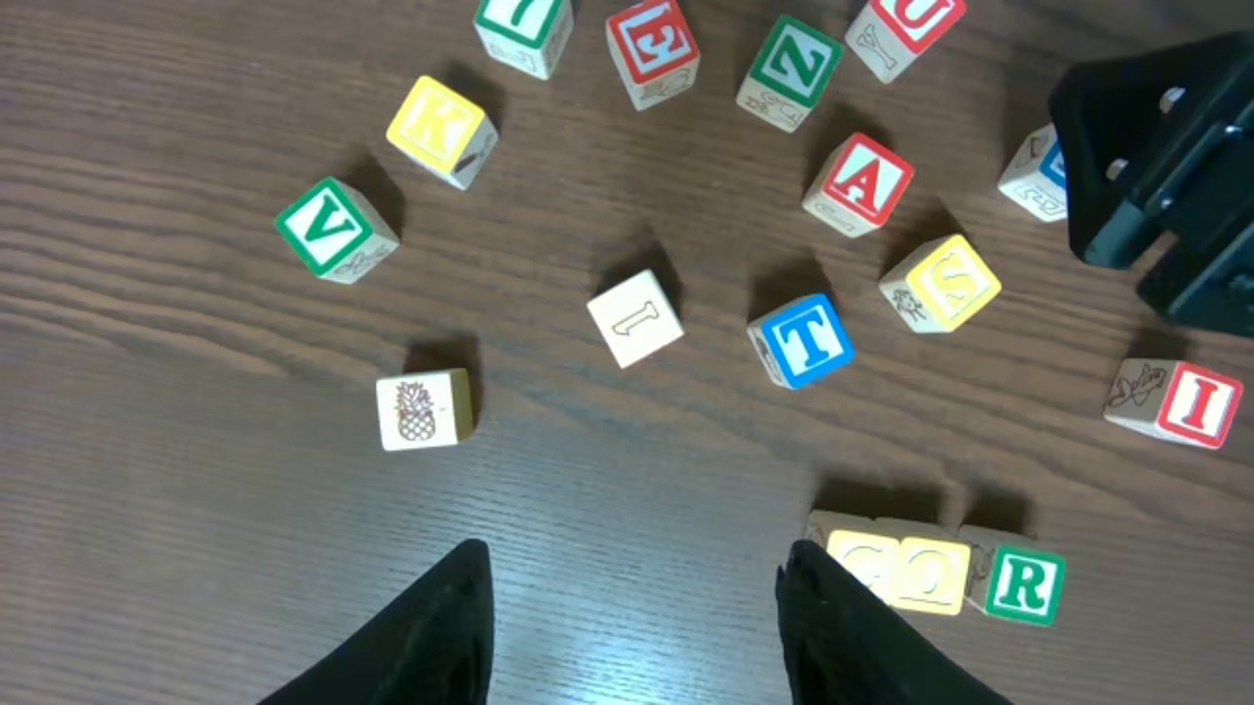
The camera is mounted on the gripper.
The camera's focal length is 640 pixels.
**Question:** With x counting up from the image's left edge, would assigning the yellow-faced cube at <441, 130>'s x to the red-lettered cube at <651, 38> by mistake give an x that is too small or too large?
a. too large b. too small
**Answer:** b

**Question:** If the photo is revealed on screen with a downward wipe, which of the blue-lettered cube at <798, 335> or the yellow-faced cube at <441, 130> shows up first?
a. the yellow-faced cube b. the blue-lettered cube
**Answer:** a

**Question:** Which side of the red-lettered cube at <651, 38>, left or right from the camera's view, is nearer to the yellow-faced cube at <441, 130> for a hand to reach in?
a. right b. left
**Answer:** b

